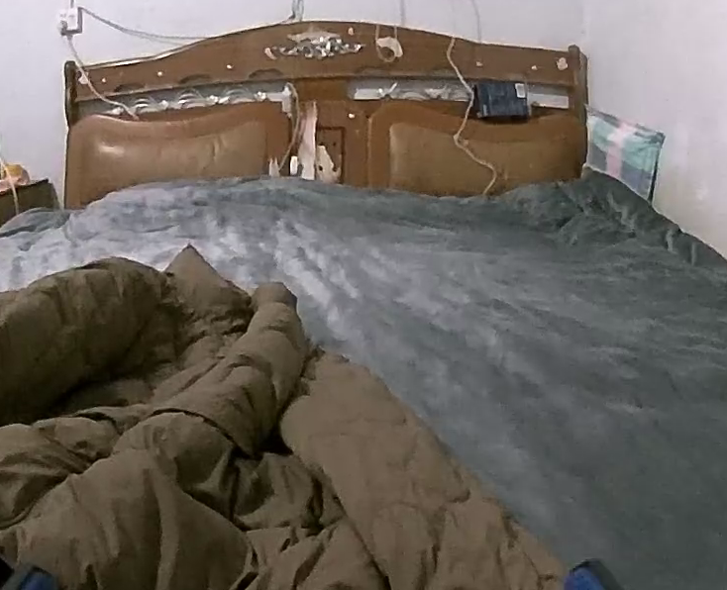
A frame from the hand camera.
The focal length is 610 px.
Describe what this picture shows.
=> A brown quilted padded item lies crumpled on a bed with a grey-blue cover, in front of a worn wooden headboard with cables hanging over it.
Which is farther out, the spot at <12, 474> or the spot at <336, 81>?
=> spot at <336, 81>
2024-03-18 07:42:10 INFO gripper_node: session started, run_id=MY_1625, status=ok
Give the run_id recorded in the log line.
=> MY_1625
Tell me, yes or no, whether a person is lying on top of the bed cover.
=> No, nobody is visible.
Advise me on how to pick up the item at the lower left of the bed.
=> Pinch a raised fold firmly and lift slowly, since the soft padded fabric will sag and shift.
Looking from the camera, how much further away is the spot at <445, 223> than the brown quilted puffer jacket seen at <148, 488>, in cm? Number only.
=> 122
